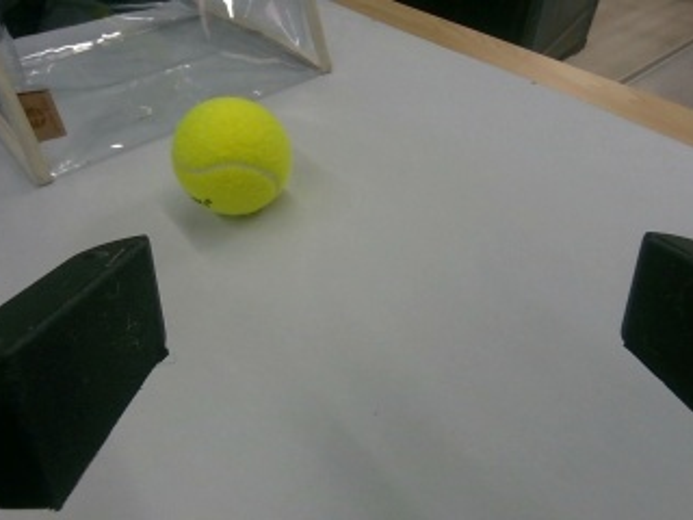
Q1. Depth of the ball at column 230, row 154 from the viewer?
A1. 24.3 cm.

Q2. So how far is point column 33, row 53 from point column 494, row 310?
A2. 48.8 cm.

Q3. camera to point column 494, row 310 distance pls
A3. 23.3 cm.

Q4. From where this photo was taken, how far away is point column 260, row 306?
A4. 23.9 cm.

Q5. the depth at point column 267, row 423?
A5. 19.7 cm.

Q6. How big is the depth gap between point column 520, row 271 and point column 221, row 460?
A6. 6.4 cm.

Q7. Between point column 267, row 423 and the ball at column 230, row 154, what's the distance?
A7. 13.3 cm.

